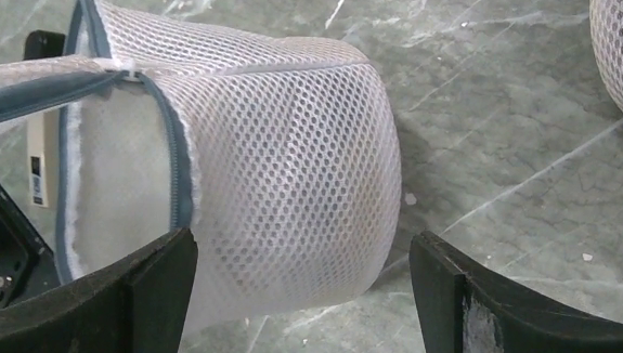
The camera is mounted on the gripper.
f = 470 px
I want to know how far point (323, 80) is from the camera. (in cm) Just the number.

21.2

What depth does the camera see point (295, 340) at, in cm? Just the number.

30.6

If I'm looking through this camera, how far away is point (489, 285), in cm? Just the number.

9.3

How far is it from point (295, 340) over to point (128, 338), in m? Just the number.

0.224

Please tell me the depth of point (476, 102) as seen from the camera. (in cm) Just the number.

27.3

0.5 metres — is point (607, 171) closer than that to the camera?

Yes

